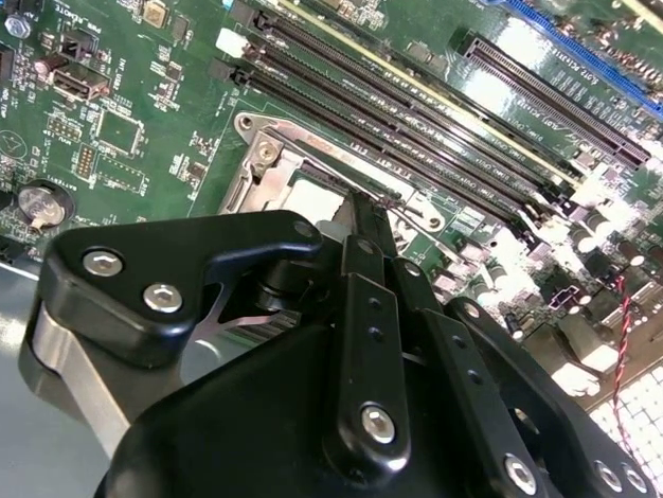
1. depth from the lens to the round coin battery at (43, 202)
18.5cm
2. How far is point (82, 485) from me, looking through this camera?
15.5cm
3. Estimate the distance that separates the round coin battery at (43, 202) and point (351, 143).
13.9cm
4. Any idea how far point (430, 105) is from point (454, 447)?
12.9cm
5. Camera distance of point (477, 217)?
19.3cm
